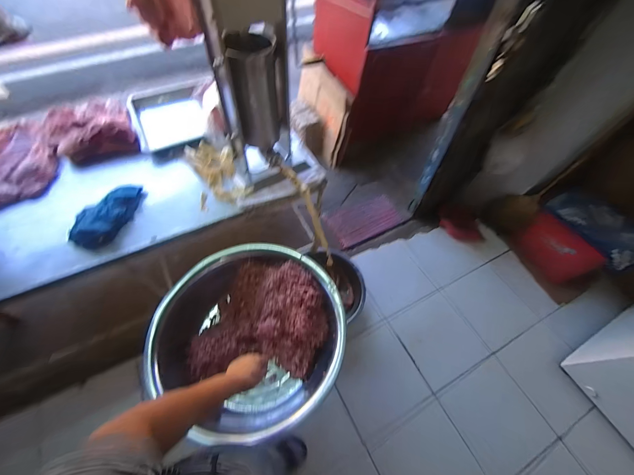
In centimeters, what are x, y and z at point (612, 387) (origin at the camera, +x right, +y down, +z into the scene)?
(127.7, 65.0, 117.4)

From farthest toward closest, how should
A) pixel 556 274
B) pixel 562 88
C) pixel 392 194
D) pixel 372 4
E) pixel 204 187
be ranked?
pixel 392 194 → pixel 556 274 → pixel 372 4 → pixel 562 88 → pixel 204 187

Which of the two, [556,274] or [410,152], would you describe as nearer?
[556,274]

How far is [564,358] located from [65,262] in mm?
2153

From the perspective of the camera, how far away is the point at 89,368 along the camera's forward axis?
120.7cm

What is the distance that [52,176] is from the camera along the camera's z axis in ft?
3.239

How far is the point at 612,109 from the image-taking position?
3.738 feet

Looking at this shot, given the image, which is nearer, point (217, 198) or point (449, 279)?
point (217, 198)

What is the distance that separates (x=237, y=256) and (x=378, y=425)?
3.210 ft

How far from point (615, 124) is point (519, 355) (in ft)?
3.814

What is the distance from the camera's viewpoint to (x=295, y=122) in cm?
190.4

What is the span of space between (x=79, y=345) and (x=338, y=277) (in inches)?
47.97

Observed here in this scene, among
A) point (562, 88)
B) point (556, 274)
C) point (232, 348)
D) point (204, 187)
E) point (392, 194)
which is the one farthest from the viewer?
point (392, 194)

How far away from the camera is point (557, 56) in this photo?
42.76 inches

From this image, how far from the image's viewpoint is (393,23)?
5.645ft

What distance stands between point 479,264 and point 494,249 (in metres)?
0.148

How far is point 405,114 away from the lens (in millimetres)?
1862

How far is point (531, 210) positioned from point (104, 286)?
2.621 meters

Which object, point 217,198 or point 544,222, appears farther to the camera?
point 544,222

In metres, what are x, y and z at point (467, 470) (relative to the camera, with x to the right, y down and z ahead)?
(0.641, 0.995, 1.161)

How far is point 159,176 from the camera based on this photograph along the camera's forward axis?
1.080m

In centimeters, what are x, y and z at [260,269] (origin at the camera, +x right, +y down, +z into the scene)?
(-21.0, 11.9, 101.6)

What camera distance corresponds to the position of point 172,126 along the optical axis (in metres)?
1.148
